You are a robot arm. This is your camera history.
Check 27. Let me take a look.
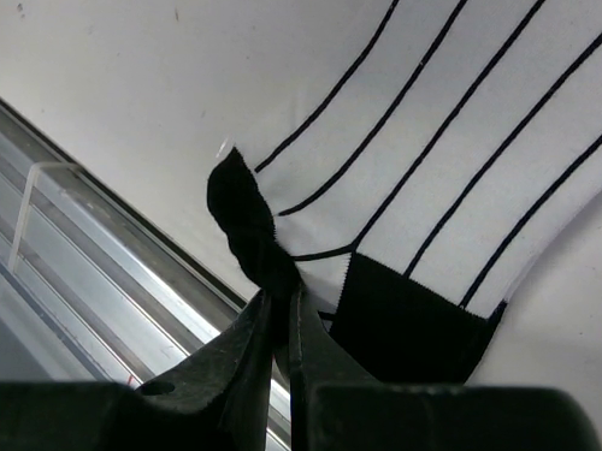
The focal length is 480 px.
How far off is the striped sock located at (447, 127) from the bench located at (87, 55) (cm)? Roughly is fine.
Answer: Estimated: 16 cm.
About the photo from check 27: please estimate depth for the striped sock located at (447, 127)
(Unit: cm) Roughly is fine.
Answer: Estimated at 13 cm.
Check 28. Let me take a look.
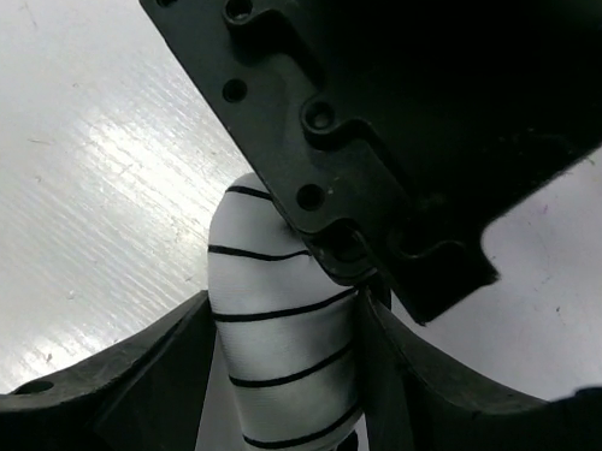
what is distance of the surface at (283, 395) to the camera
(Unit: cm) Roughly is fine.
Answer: 12 cm from the camera.
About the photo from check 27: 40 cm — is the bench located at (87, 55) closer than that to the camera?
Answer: Yes
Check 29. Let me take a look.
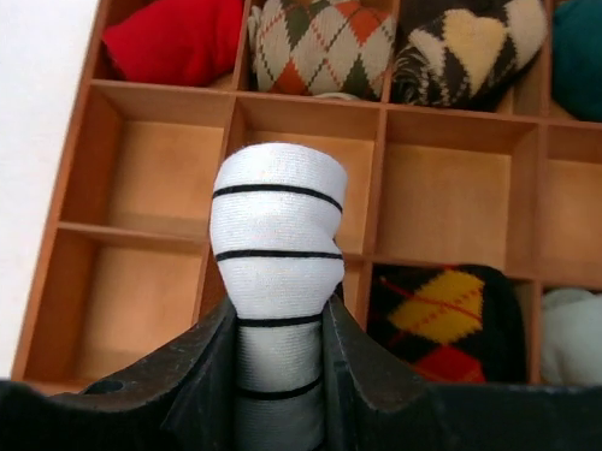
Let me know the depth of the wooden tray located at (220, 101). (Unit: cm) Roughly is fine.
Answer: Looks like 27 cm.
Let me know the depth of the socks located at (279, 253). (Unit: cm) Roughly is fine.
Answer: Maybe 12 cm.
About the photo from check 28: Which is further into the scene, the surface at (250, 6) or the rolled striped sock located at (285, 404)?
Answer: The rolled striped sock located at (285, 404), I'd say.
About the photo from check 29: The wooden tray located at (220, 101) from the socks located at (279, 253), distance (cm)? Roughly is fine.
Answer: Just about 18 cm.
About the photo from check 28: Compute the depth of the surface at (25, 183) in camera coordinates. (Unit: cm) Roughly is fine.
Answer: Approximately 16 cm.
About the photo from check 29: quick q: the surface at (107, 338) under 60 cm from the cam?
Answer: Yes
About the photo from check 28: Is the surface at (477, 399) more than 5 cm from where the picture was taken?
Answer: Yes
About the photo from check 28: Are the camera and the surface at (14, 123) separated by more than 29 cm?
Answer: No
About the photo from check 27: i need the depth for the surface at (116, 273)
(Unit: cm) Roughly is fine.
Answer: It's roughly 20 cm from the lens.
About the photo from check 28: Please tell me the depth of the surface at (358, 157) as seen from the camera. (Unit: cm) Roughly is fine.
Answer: Estimated at 6 cm.
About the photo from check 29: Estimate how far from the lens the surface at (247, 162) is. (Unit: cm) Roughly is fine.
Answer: About 13 cm from the camera.
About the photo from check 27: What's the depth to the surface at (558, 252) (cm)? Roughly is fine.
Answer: It's 12 cm away.
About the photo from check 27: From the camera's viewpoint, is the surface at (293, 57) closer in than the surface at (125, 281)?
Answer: Yes
